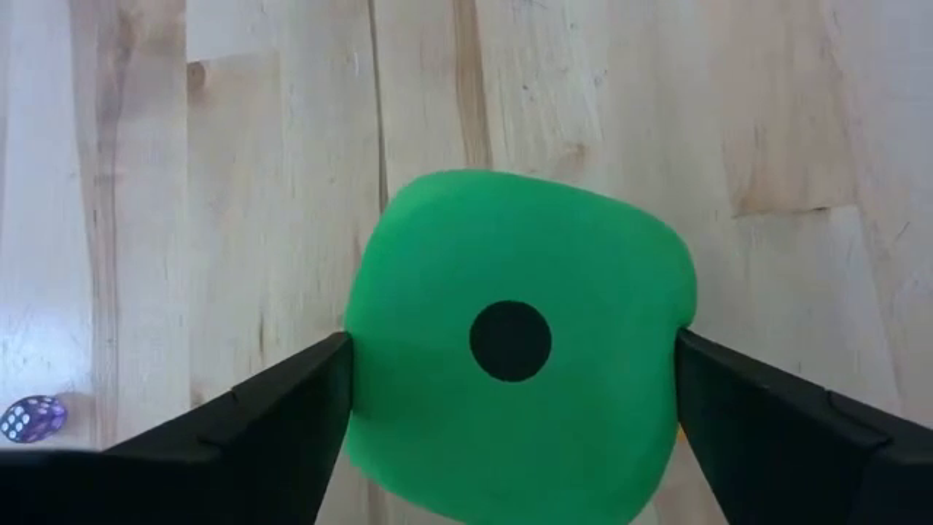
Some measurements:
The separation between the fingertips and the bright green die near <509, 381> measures 1.5 centimetres.
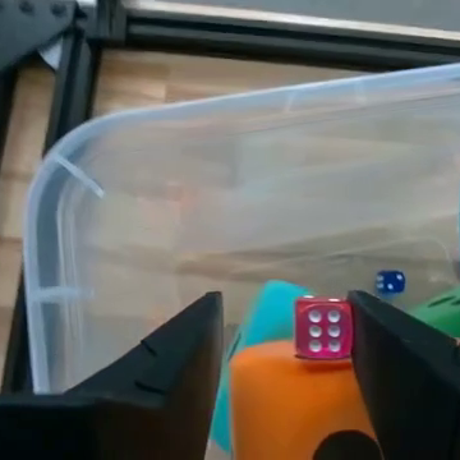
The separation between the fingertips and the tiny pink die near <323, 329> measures 1.2 centimetres.
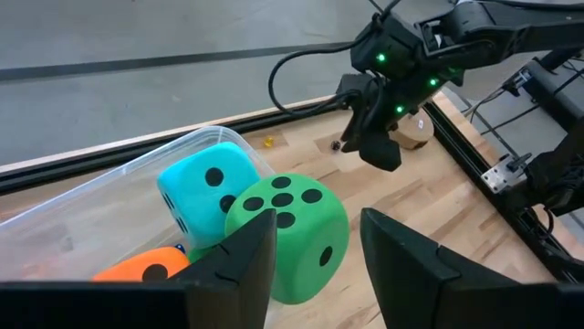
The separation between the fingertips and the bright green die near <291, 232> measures 10.1 centimetres.
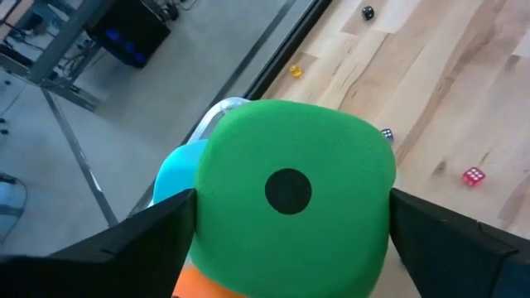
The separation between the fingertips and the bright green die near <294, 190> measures 1.3 centimetres.
